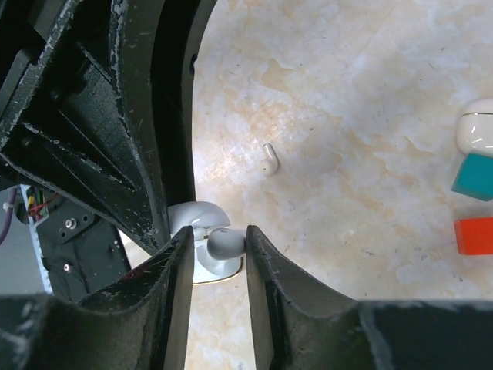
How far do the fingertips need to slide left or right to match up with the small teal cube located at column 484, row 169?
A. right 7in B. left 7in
A
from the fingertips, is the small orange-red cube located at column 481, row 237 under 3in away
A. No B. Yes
A
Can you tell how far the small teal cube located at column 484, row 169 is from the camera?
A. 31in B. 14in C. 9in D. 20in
C
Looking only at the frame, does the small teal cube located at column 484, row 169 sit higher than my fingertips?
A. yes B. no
A
